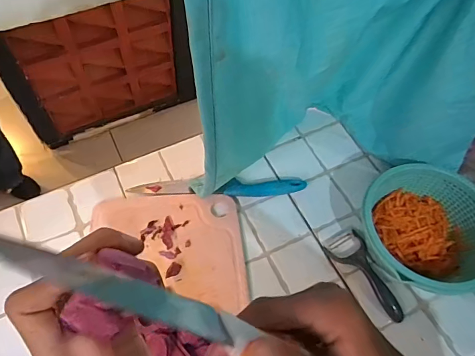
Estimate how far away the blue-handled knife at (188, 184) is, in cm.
63.9
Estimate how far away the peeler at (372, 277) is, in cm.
56.6
